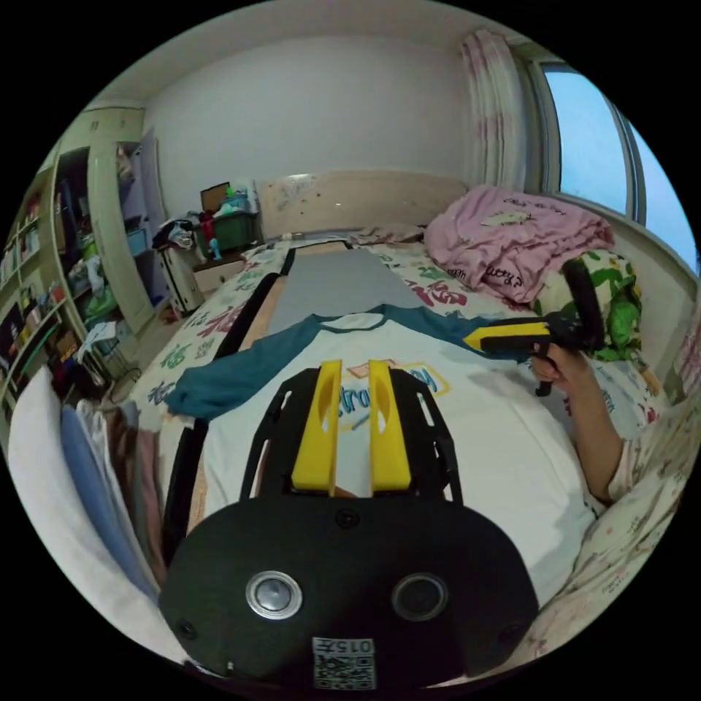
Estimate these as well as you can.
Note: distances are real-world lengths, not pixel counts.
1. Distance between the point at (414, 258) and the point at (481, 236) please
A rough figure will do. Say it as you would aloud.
Thirty-six centimetres.
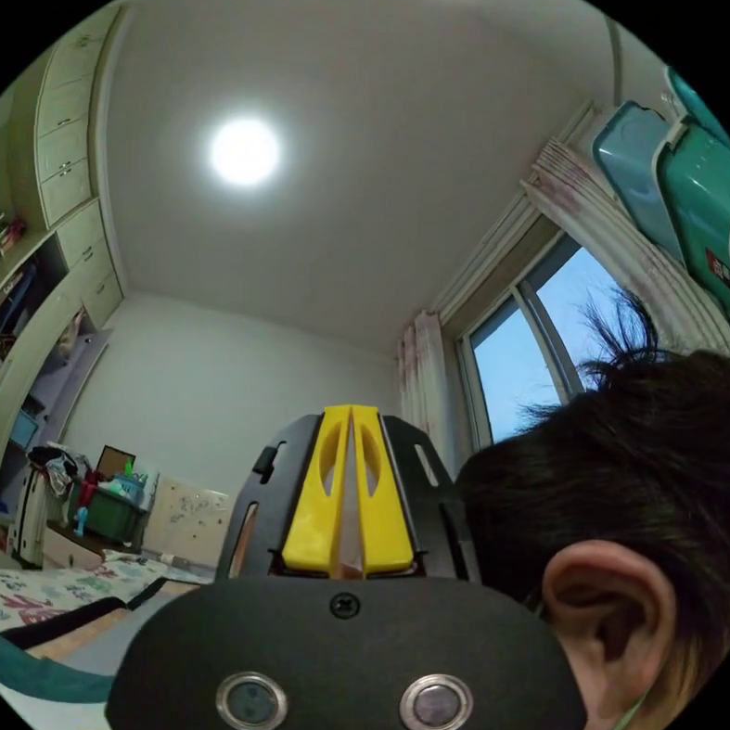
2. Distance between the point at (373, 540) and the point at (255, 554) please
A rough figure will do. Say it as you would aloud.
Three centimetres.
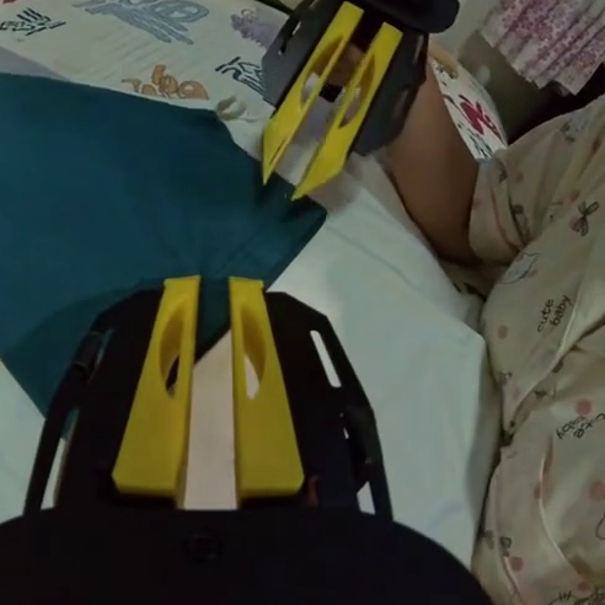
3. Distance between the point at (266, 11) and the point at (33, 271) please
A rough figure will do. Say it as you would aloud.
Fifty-three centimetres.
